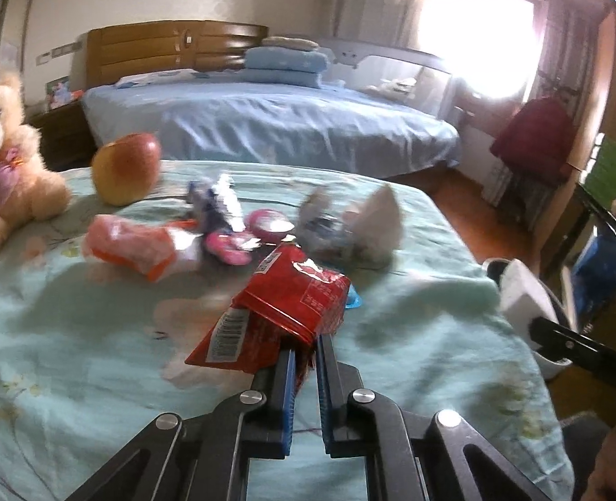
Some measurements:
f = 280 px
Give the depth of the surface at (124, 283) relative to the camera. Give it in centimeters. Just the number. 18.8
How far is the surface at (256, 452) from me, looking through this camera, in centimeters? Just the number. 6.0
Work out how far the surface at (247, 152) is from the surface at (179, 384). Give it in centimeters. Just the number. 44.1
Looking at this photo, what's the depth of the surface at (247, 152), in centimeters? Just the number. 48.9
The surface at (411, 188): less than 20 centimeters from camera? No.
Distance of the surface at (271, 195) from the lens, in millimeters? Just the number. 329
